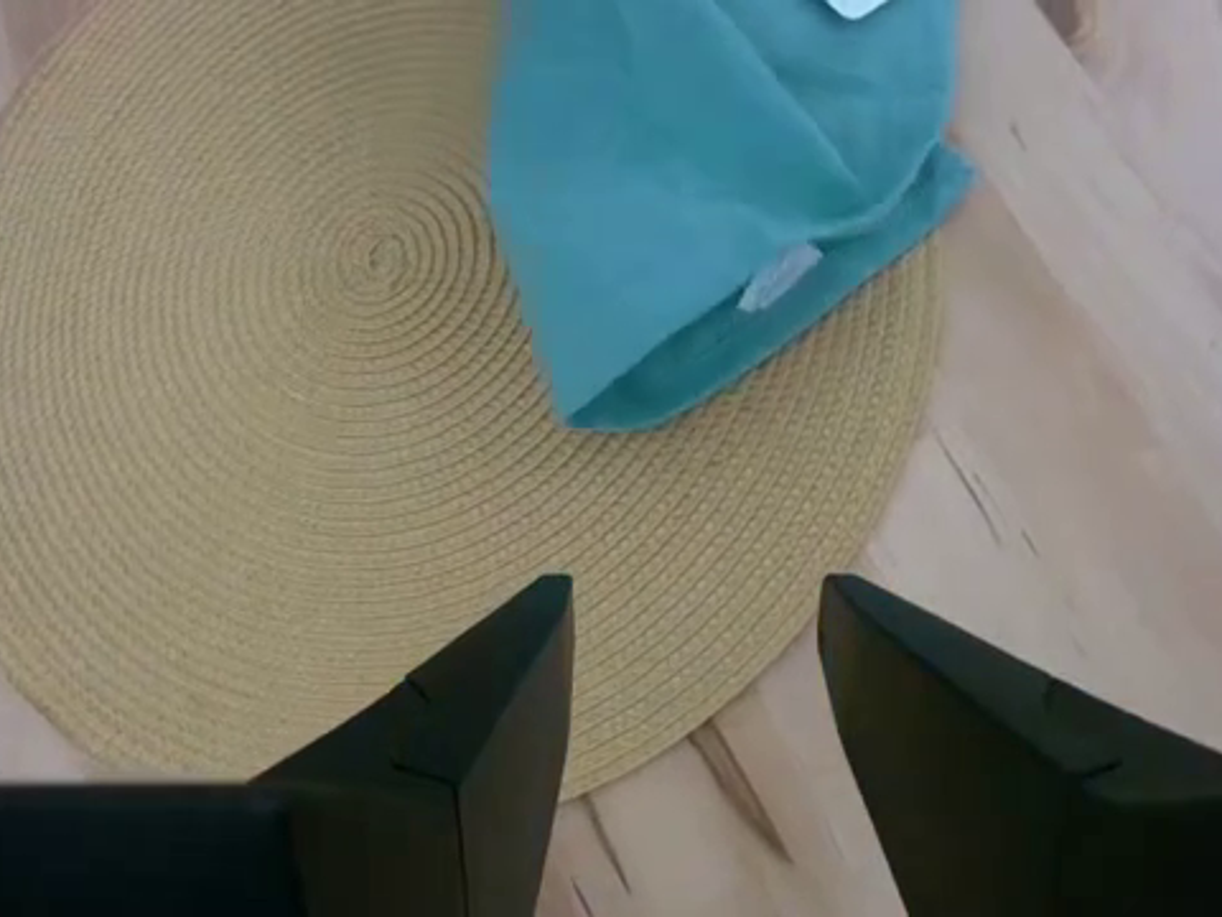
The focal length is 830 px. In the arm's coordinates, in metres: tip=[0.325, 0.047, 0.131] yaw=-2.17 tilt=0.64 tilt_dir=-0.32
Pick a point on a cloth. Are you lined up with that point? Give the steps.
Cloth: pixel (719, 126)
Where the gripper would land if it went straight down: (750, 642)
Gap right in the picture ≈ -0.002 m
Gap up in the picture ≈ 0.147 m
Picture right, in the arm's axes = (cos(yaw), sin(yaw)) = (cos(-2.17), sin(-2.17)) = (-0.564, -0.826)
Picture up, in the arm's axes = (-sin(yaw), cos(yaw)) = (0.826, -0.564)
Move = gap right × picture right + gap up × picture up = -0.002 × (-0.564, -0.826) + 0.147 × (0.826, -0.564) = (0.123, -0.081) m
Target = tip + move = (0.325, 0.047) + (0.123, -0.081) = (0.448, -0.034) m
Distance to move = √(0.123² + (-0.081)²) = 0.147 m
Lined up (within 0.02 m)? 0.147 ≥ 0.02, so no
